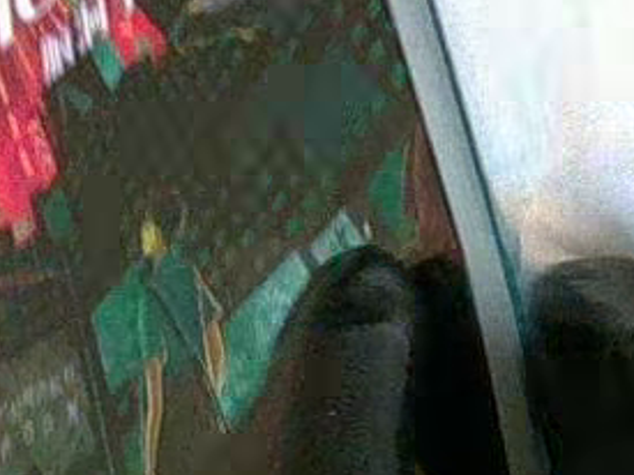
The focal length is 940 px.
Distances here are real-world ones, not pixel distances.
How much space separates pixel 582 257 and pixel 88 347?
9.4cm

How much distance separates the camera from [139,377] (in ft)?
0.480

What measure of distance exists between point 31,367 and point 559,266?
0.109 meters

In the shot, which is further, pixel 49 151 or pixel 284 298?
pixel 49 151

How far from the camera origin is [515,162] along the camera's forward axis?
0.098 m

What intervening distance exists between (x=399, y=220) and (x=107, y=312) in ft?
0.214

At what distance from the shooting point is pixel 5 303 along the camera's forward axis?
0.181 meters

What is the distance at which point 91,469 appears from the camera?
0.157 m

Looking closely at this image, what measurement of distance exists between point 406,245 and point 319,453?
0.044 metres

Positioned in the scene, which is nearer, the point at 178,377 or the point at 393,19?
the point at 393,19

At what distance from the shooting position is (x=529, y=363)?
100 mm

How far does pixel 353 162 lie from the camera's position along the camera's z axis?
0.368ft

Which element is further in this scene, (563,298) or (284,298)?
(284,298)

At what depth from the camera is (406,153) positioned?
0.107 m

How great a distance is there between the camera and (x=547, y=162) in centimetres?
9.5

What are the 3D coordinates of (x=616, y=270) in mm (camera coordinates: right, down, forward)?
(30, 3, 91)

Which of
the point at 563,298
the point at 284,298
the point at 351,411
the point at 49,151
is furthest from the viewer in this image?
the point at 49,151

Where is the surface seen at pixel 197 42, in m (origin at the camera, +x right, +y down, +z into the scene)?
(-0.017, -0.028, 0.136)

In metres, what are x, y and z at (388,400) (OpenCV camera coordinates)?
(0.006, 0.013, 0.072)

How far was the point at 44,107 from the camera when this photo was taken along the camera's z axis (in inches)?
6.80

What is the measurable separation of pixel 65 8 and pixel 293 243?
2.97 inches

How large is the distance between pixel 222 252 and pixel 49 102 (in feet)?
0.196

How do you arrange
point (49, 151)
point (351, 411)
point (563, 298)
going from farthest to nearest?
point (49, 151)
point (563, 298)
point (351, 411)
